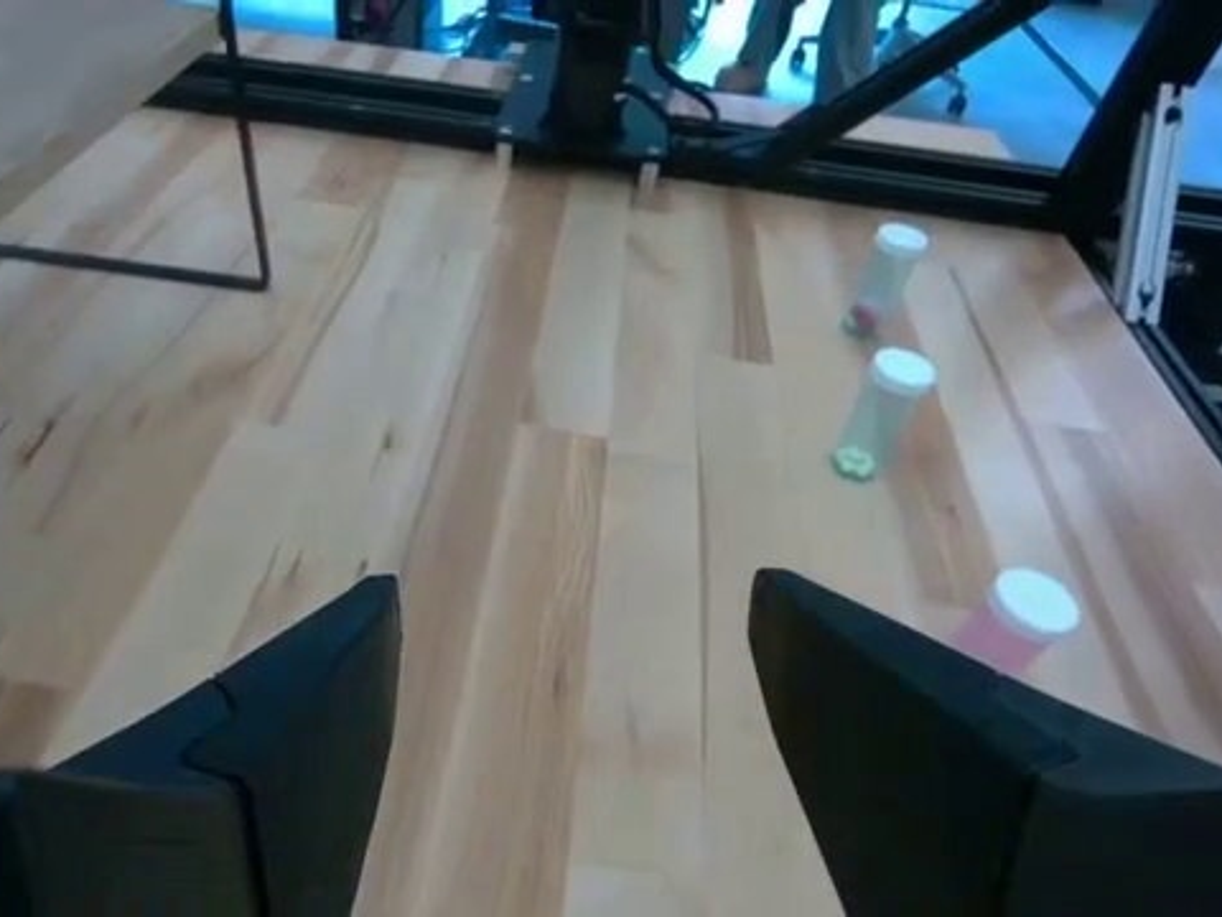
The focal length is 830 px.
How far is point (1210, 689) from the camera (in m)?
0.326
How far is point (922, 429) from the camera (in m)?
0.428
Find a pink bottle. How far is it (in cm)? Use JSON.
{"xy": [1027, 615], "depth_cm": 26.8}
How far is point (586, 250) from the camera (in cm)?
53.0
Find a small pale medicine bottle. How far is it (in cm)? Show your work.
Location: (902, 378)
Endpoints: (851, 477), (913, 351)
Span in pixels = √((913 - 851)² + (477 - 351)²) = 140 px
Real span ≈ 6.6 cm
Distance from the camera = focal length × real span / span in pixels = 830 × 6.6 / 140 = 39.1 cm
